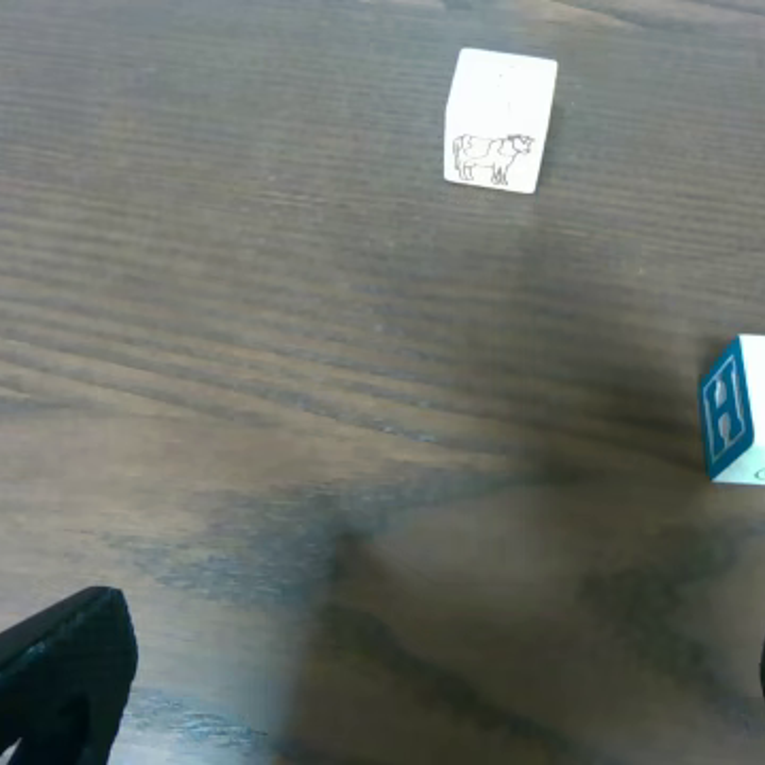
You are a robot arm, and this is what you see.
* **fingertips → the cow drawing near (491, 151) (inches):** 6.1
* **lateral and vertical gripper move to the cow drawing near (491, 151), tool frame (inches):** right 0.6; up 1.7
